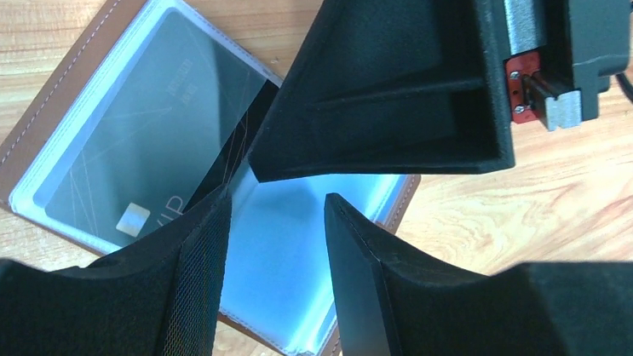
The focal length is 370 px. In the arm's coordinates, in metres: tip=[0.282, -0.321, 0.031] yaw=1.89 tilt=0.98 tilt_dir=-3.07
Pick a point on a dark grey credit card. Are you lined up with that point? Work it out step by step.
Dark grey credit card: pixel (158, 134)
Going straight down, the gripper lands at: (273, 200)
Error right in the image ≈ -0.047 m
Error up in the image ≈ 0.024 m
Image right, in the arm's axes = (cos(yaw), sin(yaw)) = (cos(1.89), sin(1.89)) = (-0.314, 0.949)
Image up, in the arm's axes = (-sin(yaw), cos(yaw)) = (-0.949, -0.314)
Move = error right · image right + error up · image up = -0.047 · (-0.314, 0.949) + 0.024 · (-0.949, -0.314) = (-0.008, -0.052) m
Target = tip + move = (0.282, -0.321) + (-0.008, -0.052) = (0.274, -0.373) m
Length of the move = √((-0.008)² + (-0.052)²) = 0.053 m
Lined up (within 0.02 m)? 0.053 ≥ 0.02, so no
